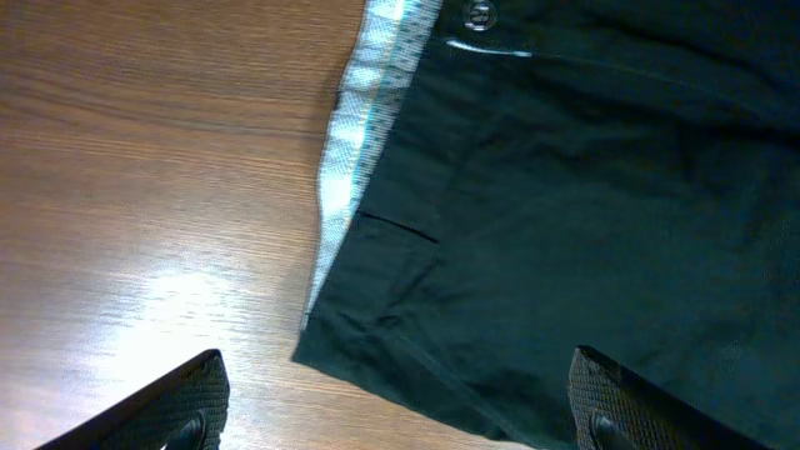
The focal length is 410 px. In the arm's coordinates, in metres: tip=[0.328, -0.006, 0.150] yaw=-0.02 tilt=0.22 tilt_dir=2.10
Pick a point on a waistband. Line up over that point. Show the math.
Waistband: at (356, 149)
Where the gripper would land: (430, 212)
Gap right in the picture ≈ -0.045 m
Gap up in the picture ≈ 0.037 m
Picture right, in the arm's axes = (cos(yaw), sin(yaw)) = (cos(-0.02), sin(-0.02)) = (1.000, -0.020)
Picture up, in the arm's axes = (-sin(yaw), cos(yaw)) = (0.020, 1.000)
Move = gap right × picture right + gap up × picture up = -0.045 × (1.000, -0.020) + 0.037 × (0.020, 1.000) = (-0.044, 0.038) m
Goal = tip + move = (0.328, -0.006) + (-0.044, 0.038) = (0.284, 0.032) m
Length of the move = √((-0.044)² + 0.038²) = 0.058 m
Already lined up (within 0.02 m)? 0.058 ≥ 0.02, so no
